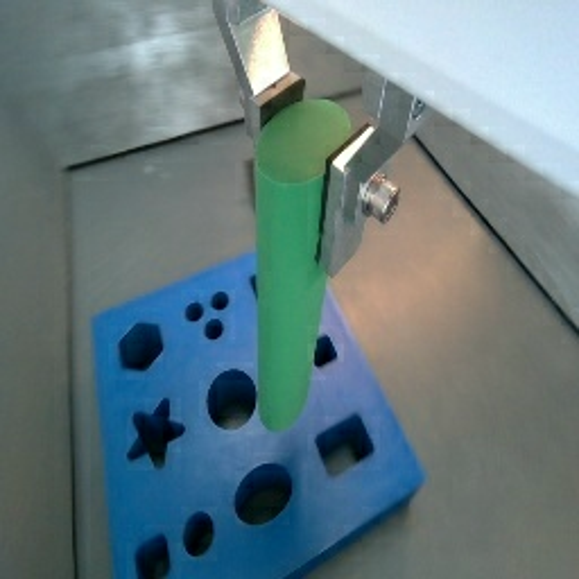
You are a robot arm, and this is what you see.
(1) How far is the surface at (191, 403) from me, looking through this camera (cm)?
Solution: About 30.3cm.
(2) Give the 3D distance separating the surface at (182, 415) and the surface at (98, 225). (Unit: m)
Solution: About 0.288m.
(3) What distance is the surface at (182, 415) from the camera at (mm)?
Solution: About 298mm.
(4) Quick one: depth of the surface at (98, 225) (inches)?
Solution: About 18.9in.
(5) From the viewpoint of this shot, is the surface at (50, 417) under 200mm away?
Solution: Nope.
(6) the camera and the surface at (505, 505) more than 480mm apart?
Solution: Nope.
